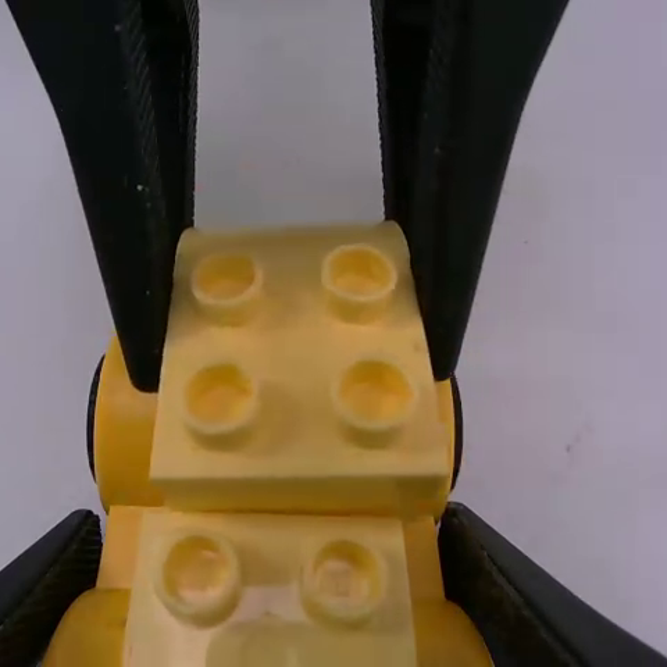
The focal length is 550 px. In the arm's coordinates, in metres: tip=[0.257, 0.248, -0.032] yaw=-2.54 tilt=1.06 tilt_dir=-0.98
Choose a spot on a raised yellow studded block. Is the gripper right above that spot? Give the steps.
Raised yellow studded block: pixel (295, 334)
Going straight down, the gripper lands at: (266, 539)
Offset right in the image: about 0.004 m
Offset up in the image: about 0.014 m
Image right, in the arm's axes = (cos(yaw), sin(yaw)) = (cos(-2.54), sin(-2.54)) = (-0.824, -0.566)
Image up, in the arm's axes = (-sin(yaw), cos(yaw)) = (0.566, -0.824)
Move = offset right * image right + offset up * image up = 0.004 * (-0.824, -0.566) + 0.014 * (0.566, -0.824) = (0.005, -0.014) m
Goal = tip + move = (0.257, 0.248) + (0.005, -0.014) = (0.262, 0.234) m
Length of the move = sqrt(0.005^2 + (-0.014)^2) = 0.015 m
Lined up (within 0.02 m)? 0.015 < 0.02, so yes
